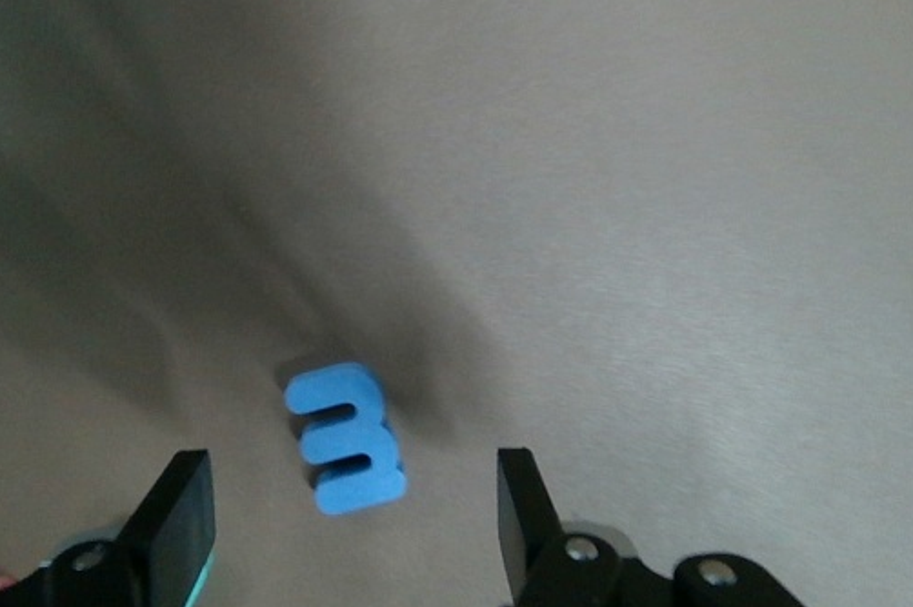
The approach-axis offset between the TCP and the blue letter is 1.9 cm.
